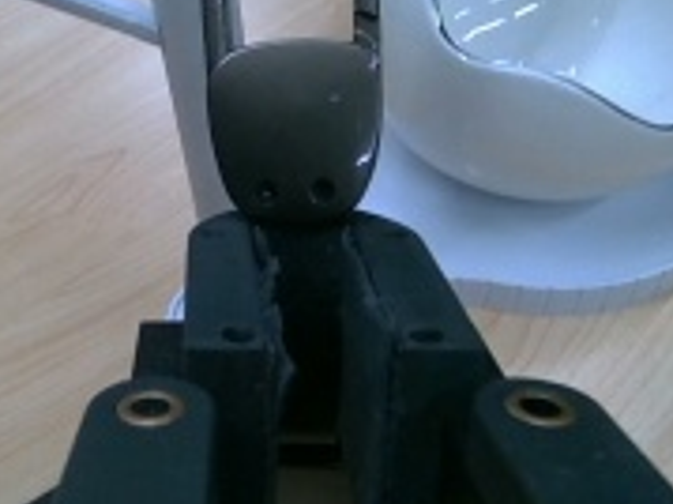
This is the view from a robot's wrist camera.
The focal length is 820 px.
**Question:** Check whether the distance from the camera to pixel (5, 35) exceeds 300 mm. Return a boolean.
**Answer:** True

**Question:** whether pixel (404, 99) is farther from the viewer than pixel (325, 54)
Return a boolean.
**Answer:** True

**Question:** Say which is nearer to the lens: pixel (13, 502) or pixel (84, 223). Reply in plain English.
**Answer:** Going with pixel (13, 502).

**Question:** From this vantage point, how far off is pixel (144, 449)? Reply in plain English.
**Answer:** Close to 66 mm.

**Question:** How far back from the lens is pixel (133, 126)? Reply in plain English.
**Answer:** About 366 mm.

